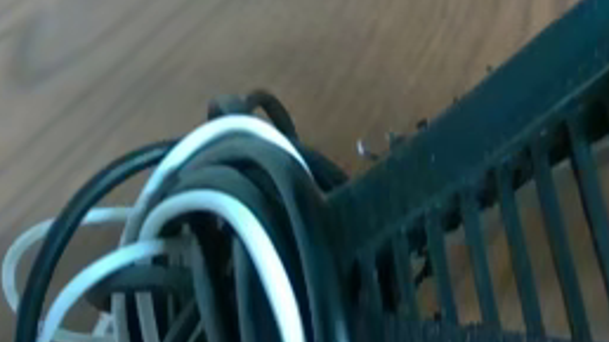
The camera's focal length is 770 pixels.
distance camera point <322, 93>
377 millimetres
For point <29, 241> and point <133, 43>, which is farther from the camera?
point <133, 43>
Depth of point <440, 199> from the viewer?
95 millimetres
Less than 300 millimetres from the camera: is that where point <102, 83> is? Yes or no?
no
